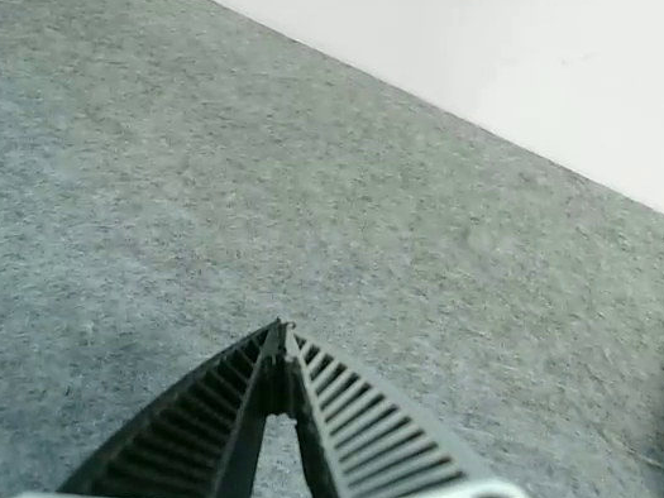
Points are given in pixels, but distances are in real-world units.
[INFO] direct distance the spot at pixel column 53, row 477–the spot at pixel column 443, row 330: 0.176 m
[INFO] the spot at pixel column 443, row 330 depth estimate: 0.278 m
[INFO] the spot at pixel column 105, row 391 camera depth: 0.210 m
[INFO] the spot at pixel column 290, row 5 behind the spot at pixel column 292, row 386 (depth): 0.356 m
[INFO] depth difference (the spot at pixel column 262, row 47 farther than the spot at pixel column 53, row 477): 0.270 m
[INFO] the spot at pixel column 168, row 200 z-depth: 0.293 m
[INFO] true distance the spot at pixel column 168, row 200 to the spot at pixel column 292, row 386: 0.197 m
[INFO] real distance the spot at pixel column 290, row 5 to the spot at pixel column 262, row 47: 0.051 m
